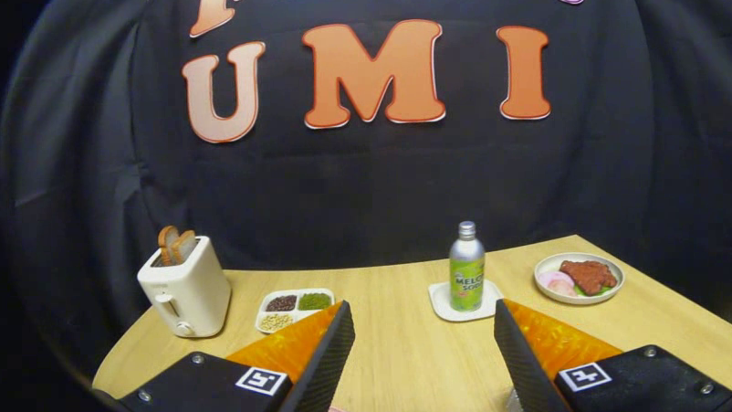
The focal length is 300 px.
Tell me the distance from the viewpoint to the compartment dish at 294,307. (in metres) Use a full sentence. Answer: The depth of the compartment dish at 294,307 is 0.565 m.
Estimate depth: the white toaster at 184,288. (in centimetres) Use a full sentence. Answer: The distance from the camera to the white toaster at 184,288 is 43.1 cm.
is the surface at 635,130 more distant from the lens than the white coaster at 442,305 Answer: Yes
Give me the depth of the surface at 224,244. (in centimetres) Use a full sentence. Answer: The camera is separated from the surface at 224,244 by 88.8 cm.
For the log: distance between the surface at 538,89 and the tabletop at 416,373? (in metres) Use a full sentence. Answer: The segment joining the surface at 538,89 and the tabletop at 416,373 has a length of 0.787 m.
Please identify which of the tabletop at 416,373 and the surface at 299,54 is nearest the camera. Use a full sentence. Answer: Of the tabletop at 416,373 and the surface at 299,54, nearest the camera position is the tabletop at 416,373.
